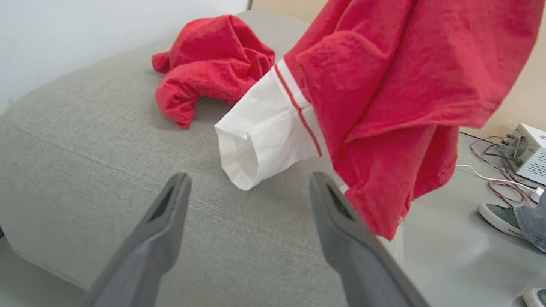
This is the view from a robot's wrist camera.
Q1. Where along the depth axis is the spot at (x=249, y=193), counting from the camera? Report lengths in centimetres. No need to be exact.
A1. It's about 32 centimeters away.

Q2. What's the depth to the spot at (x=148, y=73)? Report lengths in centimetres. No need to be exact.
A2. Roughly 43 centimeters from the viewpoint.

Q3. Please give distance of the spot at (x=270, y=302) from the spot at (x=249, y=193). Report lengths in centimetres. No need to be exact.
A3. About 12 centimeters apart.

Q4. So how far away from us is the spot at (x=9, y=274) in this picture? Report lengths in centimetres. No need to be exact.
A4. The spot at (x=9, y=274) sits about 46 centimeters away.

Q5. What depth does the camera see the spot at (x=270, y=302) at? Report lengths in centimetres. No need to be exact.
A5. I'd say 30 centimeters.

